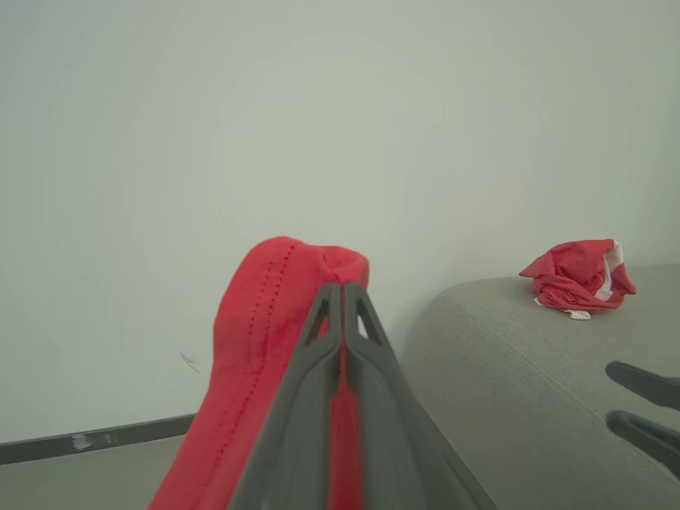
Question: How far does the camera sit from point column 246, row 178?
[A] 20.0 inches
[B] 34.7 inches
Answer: A

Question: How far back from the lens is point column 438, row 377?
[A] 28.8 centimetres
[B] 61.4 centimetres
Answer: B

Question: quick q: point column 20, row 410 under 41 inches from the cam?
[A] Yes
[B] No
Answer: A

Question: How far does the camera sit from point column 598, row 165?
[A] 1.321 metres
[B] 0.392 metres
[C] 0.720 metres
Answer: C

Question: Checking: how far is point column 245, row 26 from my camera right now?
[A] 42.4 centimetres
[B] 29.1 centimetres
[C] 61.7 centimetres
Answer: A

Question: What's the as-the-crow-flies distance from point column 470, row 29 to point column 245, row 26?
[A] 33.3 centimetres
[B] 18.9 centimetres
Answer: A

